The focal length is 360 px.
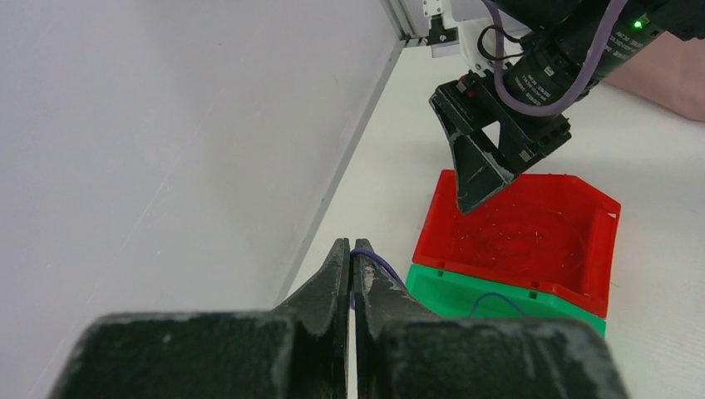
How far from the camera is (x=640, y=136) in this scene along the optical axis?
41.0cm

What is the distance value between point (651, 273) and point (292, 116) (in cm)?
48.1

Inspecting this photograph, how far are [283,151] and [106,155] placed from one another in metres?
0.23

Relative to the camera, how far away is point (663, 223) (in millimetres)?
361

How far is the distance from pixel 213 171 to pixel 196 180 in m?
0.03

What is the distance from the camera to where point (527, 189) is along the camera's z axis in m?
0.38

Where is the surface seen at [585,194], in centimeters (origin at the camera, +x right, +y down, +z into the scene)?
(22.4, -0.6, 35.1)

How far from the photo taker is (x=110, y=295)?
0.39 m

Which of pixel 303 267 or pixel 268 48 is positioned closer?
pixel 268 48

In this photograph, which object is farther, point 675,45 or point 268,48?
point 268,48

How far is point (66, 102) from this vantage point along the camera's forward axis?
0.34m

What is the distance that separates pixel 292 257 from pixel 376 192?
17.3cm

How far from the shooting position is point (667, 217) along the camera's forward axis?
1.184 feet

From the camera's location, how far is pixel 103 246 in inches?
14.75

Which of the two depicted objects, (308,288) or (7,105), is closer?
(308,288)

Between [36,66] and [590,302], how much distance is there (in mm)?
537

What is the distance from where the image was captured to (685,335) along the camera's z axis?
1.032ft

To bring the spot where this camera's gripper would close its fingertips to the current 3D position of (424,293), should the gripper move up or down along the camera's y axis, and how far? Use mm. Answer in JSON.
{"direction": "down", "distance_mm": 82}

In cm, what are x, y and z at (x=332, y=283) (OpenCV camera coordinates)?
(-0.7, 2.2, 9.6)

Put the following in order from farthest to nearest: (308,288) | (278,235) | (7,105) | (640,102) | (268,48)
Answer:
(278,235) → (268,48) → (640,102) → (7,105) → (308,288)

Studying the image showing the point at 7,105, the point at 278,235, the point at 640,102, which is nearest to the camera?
the point at 7,105

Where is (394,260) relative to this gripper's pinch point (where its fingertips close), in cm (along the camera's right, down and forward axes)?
(5.1, 6.3, 34.3)

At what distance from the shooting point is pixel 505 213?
42.4 centimetres

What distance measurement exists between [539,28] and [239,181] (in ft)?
1.28

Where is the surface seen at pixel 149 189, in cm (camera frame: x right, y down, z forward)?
(-23.6, -1.3, 40.3)

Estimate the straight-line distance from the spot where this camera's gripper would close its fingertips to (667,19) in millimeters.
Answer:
222

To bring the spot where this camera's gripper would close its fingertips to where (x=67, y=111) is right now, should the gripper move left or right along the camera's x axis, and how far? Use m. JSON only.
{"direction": "left", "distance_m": 0.274}
